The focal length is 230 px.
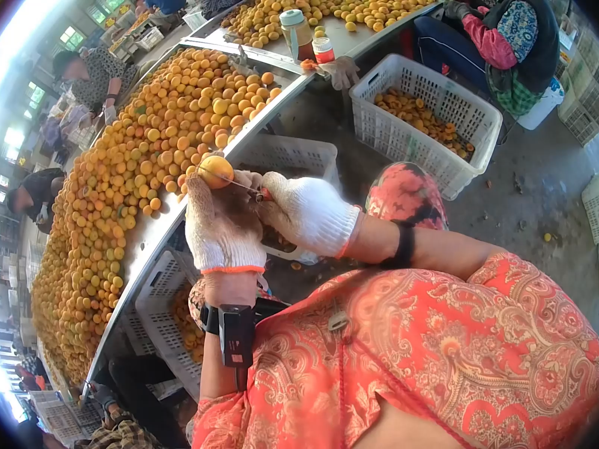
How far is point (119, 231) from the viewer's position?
0.595 metres

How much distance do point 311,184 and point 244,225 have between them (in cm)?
9.1

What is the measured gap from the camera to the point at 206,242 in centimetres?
21.5

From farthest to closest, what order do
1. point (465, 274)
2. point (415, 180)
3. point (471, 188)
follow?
point (471, 188) > point (415, 180) > point (465, 274)

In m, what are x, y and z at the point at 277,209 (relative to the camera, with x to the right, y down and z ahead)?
(-0.024, -0.016, 0.248)

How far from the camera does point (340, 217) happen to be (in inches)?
9.74

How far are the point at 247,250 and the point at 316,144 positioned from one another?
1.672ft

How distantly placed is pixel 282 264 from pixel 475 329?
0.788 meters

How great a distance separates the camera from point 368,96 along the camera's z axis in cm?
77.3

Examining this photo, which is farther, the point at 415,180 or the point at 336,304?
the point at 415,180

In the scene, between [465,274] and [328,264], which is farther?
[328,264]

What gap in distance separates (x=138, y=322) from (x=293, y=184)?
3.522 feet

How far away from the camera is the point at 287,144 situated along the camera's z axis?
2.363ft

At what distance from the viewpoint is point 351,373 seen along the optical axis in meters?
0.172

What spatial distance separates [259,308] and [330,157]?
1.499ft

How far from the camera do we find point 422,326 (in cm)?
15.9

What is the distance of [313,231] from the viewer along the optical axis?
24.2 cm

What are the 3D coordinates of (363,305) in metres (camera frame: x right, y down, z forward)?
(0.066, 0.084, 0.221)

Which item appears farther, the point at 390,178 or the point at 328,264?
the point at 328,264

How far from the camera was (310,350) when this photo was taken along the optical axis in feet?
0.676

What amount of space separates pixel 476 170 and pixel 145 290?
125.3cm

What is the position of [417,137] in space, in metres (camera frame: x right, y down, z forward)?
(0.384, -0.281, 0.636)

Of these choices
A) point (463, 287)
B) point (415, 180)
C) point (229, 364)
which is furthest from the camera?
point (415, 180)
